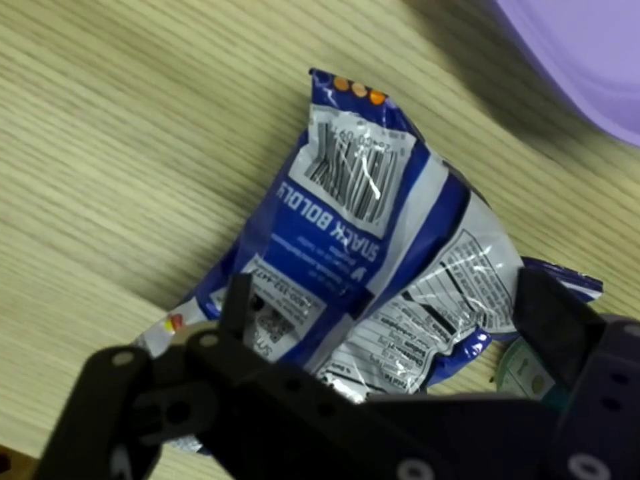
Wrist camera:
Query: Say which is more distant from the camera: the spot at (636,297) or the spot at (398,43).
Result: The spot at (636,297).
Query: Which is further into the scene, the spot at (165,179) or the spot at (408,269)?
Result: The spot at (165,179).
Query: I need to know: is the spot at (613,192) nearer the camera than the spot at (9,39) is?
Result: No.
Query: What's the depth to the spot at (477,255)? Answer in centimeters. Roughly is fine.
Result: 15 centimeters.
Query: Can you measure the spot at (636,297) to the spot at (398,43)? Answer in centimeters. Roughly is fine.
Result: 15 centimeters.
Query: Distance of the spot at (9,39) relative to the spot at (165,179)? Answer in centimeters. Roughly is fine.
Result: 7 centimeters.
